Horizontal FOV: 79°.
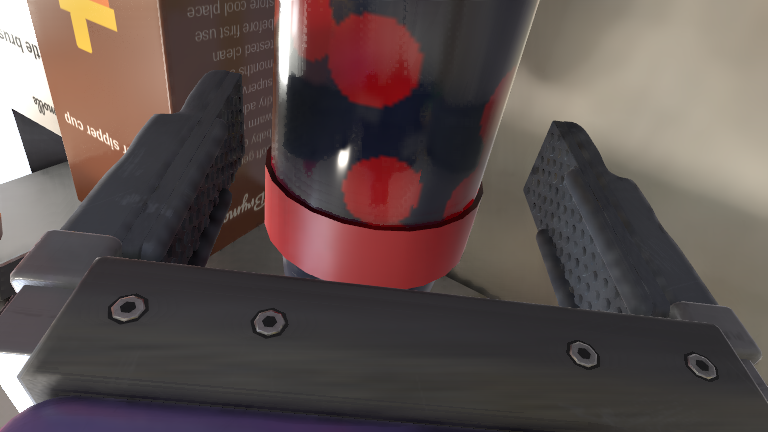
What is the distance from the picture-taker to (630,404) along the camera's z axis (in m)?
0.06

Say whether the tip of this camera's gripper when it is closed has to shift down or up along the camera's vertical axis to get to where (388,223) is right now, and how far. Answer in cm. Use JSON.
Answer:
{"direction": "down", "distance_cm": 2.8}

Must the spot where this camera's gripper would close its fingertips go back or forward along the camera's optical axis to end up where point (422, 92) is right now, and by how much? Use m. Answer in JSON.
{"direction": "back", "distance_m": 0.032}

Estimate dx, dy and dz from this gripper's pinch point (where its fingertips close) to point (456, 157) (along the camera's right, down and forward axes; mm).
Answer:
(17, 9, -16)

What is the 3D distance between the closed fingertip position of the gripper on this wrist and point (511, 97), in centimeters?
18.6

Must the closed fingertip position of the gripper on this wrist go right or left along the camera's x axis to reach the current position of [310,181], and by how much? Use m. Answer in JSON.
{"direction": "left", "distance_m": 0.025}

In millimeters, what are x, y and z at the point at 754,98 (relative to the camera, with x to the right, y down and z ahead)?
(194, -61, 246)

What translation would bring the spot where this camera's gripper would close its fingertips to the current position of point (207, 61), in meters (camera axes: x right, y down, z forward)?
(-0.092, -0.052, 0.085)

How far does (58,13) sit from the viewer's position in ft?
0.80

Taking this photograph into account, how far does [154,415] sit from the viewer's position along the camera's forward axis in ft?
0.17

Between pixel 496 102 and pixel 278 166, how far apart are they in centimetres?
7.0

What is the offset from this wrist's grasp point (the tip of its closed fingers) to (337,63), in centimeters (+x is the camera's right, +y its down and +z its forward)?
(-1.5, -1.3, -3.3)

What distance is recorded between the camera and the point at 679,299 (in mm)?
91

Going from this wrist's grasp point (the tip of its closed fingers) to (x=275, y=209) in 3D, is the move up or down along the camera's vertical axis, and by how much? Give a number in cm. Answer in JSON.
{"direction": "down", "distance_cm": 2.3}

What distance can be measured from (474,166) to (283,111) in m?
0.06

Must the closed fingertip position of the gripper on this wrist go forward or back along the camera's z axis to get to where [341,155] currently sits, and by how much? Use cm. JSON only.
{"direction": "back", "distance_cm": 2.0}

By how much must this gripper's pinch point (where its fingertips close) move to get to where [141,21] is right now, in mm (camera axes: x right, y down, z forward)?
(-113, -62, 61)

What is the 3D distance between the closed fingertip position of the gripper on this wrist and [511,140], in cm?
19.3

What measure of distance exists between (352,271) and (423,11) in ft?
0.26

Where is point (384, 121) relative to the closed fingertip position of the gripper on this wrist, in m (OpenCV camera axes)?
(-0.003, 0.001, -0.028)
